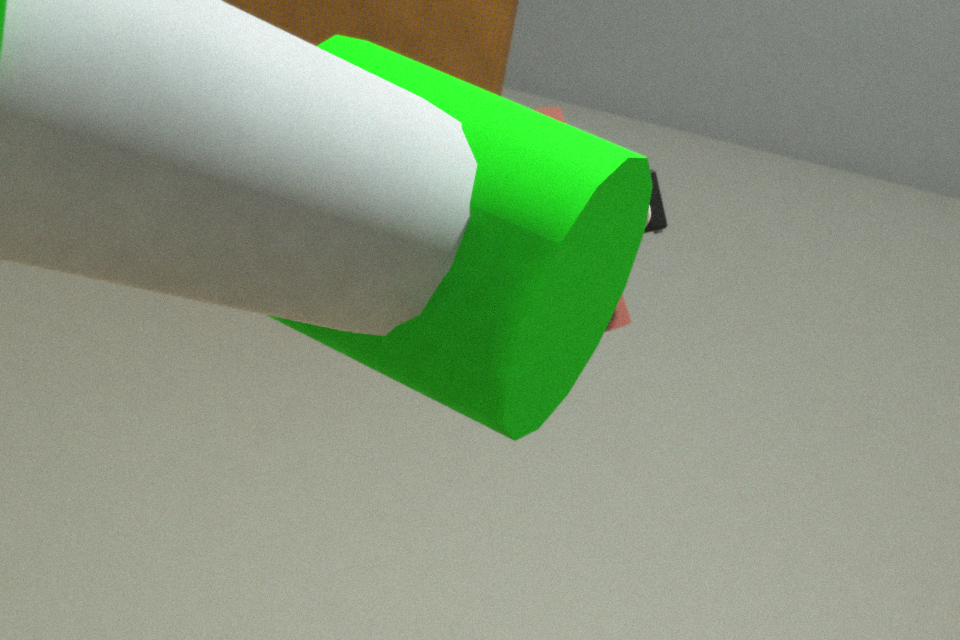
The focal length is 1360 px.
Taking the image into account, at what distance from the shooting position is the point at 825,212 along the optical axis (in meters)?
2.820

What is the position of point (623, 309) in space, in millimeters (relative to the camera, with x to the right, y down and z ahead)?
(67, -5, 636)

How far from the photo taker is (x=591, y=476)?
6.847 ft

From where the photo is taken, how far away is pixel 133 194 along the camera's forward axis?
0.252 metres

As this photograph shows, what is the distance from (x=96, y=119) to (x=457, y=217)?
114mm

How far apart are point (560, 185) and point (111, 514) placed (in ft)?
5.433

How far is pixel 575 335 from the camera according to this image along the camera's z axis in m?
0.380

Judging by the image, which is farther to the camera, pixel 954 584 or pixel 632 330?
pixel 632 330

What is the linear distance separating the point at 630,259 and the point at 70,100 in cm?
20.4

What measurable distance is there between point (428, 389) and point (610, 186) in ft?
0.239

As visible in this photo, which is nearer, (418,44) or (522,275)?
(522,275)

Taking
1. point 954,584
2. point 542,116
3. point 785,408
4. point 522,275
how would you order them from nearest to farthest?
point 522,275 → point 542,116 → point 954,584 → point 785,408

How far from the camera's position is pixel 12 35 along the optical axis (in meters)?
0.220

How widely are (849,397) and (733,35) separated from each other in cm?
89.4

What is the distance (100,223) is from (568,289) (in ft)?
0.454

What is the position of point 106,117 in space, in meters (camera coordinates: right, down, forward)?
(-0.066, -0.036, 0.240)

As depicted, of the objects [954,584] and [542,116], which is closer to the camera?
[542,116]

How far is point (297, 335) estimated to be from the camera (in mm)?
2243

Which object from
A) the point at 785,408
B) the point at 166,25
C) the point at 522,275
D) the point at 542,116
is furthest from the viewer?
the point at 785,408

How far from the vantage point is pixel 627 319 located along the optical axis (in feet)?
2.088

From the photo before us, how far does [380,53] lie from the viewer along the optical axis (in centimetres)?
37.5

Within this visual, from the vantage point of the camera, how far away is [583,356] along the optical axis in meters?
0.399

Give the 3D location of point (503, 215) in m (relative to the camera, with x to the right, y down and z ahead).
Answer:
(0.006, -0.026, 0.335)
